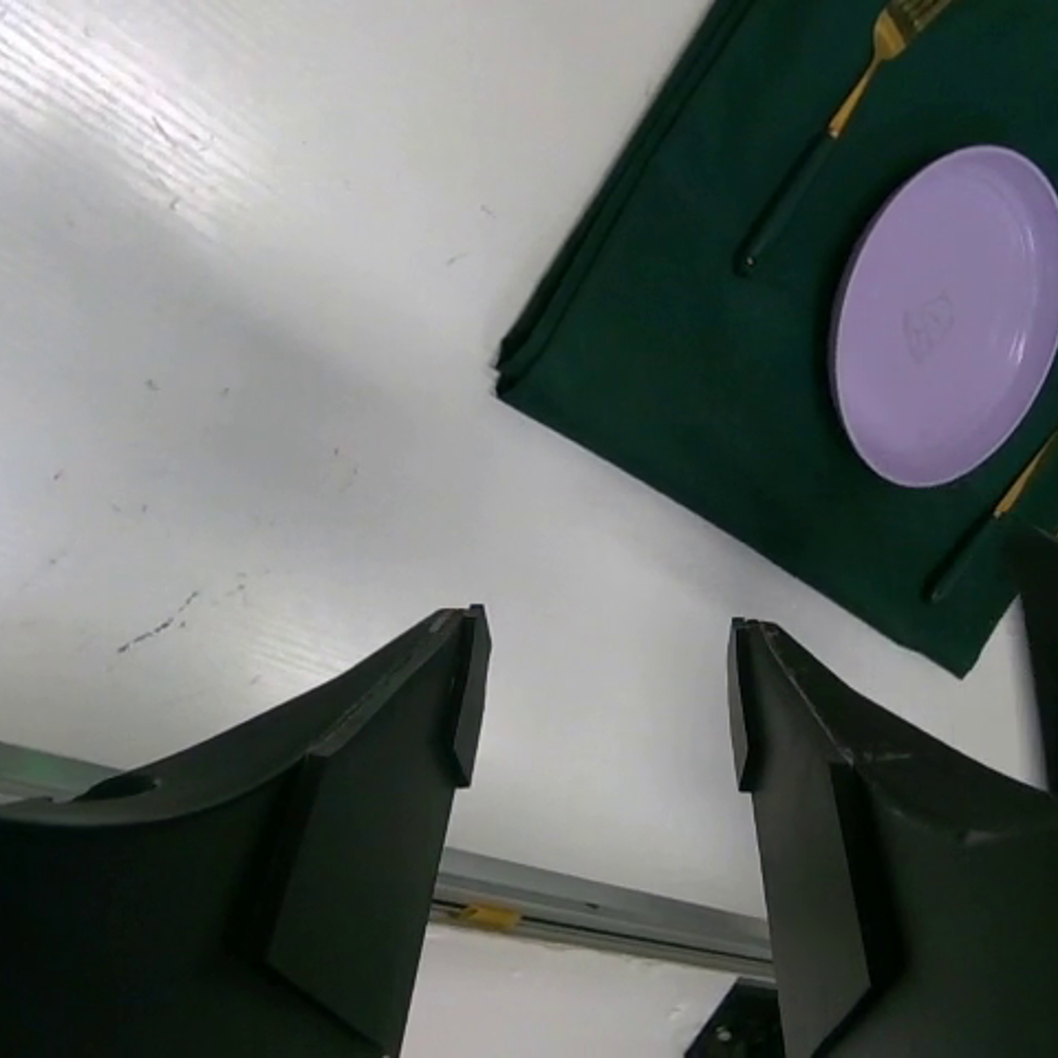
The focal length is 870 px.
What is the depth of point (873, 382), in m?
0.52
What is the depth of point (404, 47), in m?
0.34
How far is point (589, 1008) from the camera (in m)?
0.60
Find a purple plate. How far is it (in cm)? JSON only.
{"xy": [951, 316], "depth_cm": 53.7}
